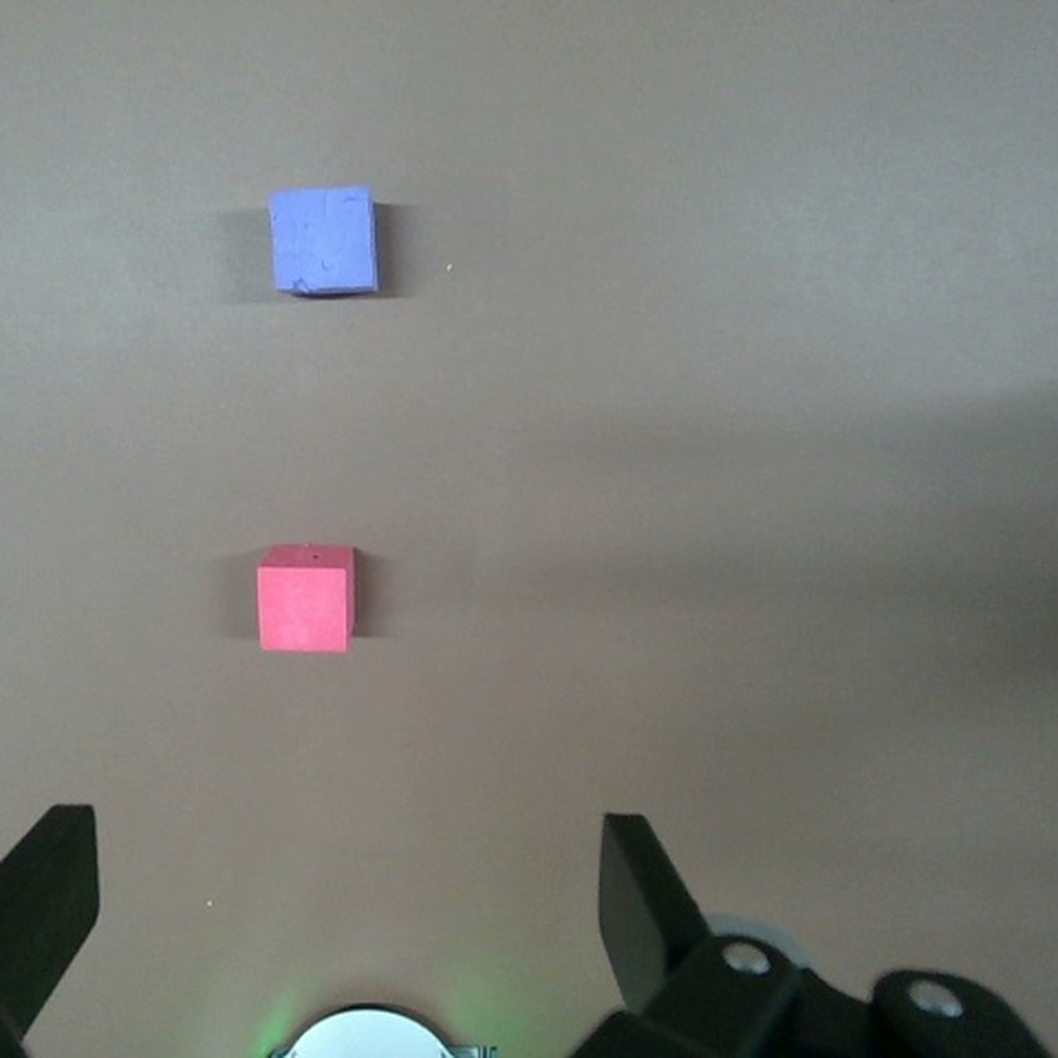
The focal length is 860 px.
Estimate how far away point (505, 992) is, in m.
0.709
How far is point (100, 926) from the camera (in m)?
0.703
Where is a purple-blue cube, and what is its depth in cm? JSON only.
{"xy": [325, 225], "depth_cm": 51.8}
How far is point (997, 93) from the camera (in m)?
0.548
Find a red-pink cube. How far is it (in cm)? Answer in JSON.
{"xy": [305, 578], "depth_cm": 57.2}
